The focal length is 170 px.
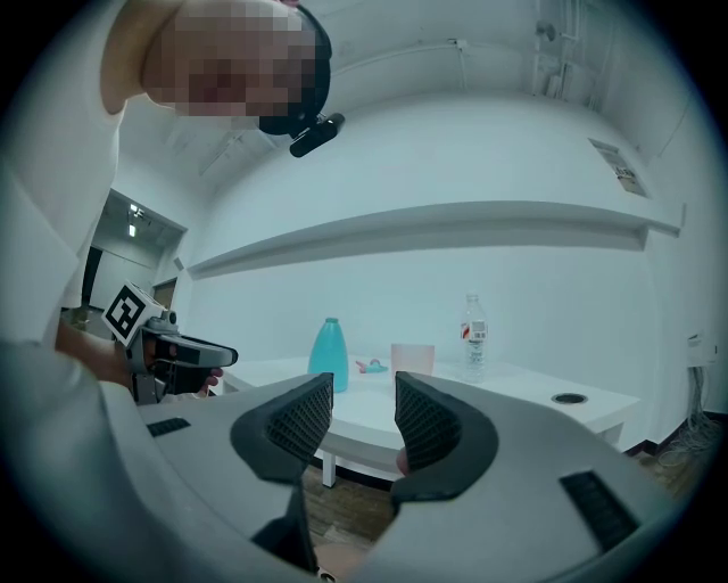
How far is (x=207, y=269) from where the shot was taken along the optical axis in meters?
1.953

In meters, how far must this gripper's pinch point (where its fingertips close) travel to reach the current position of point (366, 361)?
0.626

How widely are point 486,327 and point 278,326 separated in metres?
1.193

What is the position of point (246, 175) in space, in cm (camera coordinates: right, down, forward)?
(-165.1, -162.4, 192.4)

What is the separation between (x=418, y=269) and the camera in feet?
2.812

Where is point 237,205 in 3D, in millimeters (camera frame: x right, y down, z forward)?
(-1505, -1013, 1692)

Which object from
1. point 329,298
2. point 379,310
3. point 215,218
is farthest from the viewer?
point 215,218

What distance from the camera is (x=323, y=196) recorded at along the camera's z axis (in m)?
1.063

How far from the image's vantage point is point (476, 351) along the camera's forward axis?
35.6 centimetres

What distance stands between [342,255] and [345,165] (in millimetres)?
674

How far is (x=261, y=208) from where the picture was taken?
138.1 centimetres

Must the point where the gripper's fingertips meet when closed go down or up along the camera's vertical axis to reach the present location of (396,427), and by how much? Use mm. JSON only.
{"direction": "down", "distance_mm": 118}

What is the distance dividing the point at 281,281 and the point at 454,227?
3.960ft

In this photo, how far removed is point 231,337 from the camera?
133.5 centimetres

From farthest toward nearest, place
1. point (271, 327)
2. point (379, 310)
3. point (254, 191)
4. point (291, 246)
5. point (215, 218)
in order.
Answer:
point (215, 218), point (254, 191), point (291, 246), point (271, 327), point (379, 310)

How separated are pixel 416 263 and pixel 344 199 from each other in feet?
1.908

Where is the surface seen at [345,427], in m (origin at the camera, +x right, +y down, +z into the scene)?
(-0.021, 0.178, 0.186)

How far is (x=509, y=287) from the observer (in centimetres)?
65.8

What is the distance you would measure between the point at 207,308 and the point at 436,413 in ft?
8.324

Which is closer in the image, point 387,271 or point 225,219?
point 387,271

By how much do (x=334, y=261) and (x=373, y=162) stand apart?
28.01 inches

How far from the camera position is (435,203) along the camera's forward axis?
29.36 inches

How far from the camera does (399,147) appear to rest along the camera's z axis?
0.937 meters

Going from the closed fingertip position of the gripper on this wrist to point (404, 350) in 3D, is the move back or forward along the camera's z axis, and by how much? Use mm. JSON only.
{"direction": "forward", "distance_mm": 155}

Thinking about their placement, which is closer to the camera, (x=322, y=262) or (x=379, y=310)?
(x=379, y=310)

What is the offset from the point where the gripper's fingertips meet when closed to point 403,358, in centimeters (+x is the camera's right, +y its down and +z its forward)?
(7.3, 5.7, 15.3)

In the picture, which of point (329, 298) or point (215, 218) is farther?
point (215, 218)
